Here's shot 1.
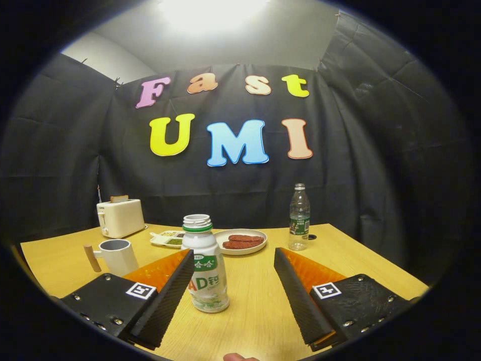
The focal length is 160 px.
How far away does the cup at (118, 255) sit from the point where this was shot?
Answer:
214 mm.
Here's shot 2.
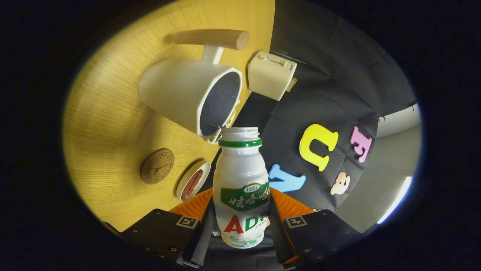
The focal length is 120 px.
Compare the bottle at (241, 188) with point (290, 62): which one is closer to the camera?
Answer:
The bottle at (241, 188).
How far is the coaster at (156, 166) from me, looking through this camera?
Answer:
187 mm.
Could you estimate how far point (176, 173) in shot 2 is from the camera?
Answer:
297 mm.
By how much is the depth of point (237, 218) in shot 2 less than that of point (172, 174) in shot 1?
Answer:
749 mm.
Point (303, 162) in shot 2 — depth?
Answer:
678 mm.
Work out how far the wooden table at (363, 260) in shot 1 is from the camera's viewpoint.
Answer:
282 mm.
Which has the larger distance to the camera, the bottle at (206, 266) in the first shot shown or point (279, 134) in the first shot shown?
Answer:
Point (279, 134) in the first shot shown.
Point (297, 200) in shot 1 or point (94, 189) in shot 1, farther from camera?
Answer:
Point (94, 189) in shot 1.
